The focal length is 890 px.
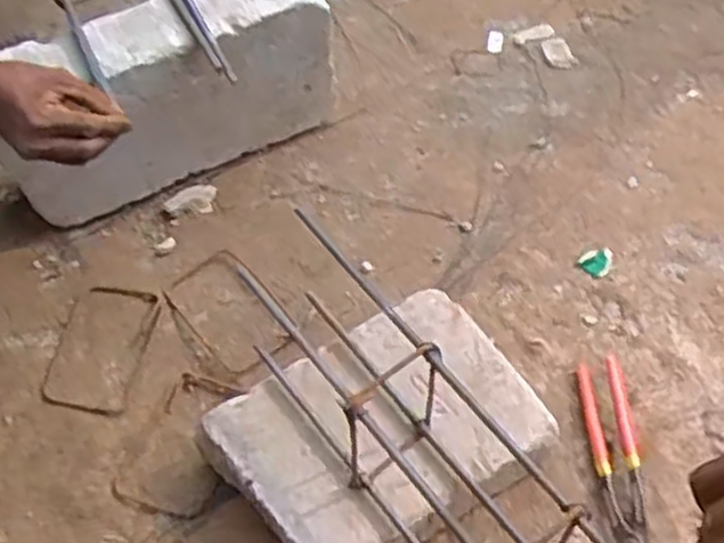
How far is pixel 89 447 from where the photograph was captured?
872 mm

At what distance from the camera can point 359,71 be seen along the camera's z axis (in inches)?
46.14

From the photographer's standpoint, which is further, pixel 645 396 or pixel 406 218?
pixel 406 218

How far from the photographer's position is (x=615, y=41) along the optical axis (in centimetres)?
122.2

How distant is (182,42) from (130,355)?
0.33 meters

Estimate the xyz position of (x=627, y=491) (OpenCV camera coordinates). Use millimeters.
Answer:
(249, 206, 820)

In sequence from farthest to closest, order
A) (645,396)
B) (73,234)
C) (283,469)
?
(73,234), (645,396), (283,469)

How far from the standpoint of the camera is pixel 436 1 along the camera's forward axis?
126.9 centimetres

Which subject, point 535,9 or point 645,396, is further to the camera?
point 535,9

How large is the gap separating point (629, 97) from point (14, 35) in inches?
32.26

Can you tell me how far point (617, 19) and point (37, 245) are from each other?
2.726ft

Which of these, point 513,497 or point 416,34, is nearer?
point 513,497

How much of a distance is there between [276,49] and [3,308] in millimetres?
400

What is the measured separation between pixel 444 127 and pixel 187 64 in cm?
34.8

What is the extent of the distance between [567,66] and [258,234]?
49.0 centimetres

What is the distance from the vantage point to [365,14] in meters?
1.22

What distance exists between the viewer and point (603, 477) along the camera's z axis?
0.83 meters

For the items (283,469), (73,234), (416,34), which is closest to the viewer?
(283,469)

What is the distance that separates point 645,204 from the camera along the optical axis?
3.402 feet

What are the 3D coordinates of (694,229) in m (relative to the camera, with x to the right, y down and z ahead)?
(0.385, -0.048, 1.015)

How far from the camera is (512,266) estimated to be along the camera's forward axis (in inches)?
38.85

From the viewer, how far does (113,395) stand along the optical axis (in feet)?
2.96

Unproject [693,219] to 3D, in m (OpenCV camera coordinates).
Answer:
(0.386, -0.060, 1.022)
